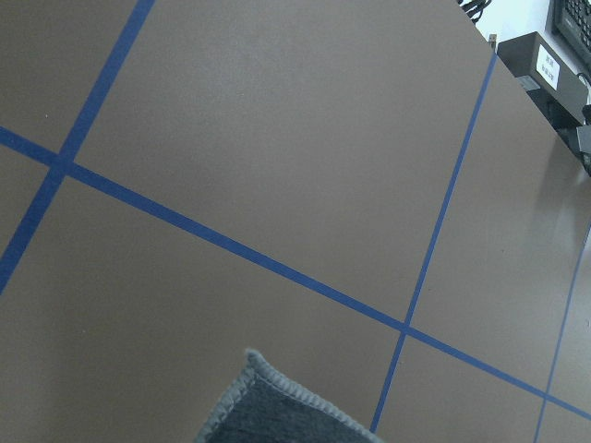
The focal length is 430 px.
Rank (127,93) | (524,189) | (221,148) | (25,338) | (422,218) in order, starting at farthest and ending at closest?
1. (524,189)
2. (422,218)
3. (221,148)
4. (127,93)
5. (25,338)

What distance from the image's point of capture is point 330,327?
0.435 m

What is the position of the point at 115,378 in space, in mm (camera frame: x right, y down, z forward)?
(-133, 115, 317)

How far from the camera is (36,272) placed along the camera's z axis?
285mm

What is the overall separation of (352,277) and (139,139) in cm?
24.9

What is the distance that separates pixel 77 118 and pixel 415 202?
1.188 ft

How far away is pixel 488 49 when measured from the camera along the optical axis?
581mm

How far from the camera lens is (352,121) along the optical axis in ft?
1.452

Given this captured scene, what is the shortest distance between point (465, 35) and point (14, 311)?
1.869 ft

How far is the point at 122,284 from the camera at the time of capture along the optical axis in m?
0.317

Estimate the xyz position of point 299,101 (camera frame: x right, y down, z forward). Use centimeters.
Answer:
(0.4, -11.5, 40.3)

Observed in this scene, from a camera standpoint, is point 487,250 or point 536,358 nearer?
point 487,250

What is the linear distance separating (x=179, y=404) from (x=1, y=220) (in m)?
0.191

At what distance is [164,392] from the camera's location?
13.32 inches

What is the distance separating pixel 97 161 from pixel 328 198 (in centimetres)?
21.4

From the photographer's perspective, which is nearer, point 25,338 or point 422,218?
point 25,338

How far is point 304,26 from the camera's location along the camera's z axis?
403 millimetres

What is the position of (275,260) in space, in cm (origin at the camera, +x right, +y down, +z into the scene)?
(-1.8, 3.4, 39.5)

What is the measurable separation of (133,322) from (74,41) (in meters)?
0.204

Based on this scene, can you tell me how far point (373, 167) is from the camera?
1.518 ft

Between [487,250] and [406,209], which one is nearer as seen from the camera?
[406,209]

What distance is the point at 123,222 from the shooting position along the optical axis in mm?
316

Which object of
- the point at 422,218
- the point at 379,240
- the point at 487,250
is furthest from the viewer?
the point at 487,250
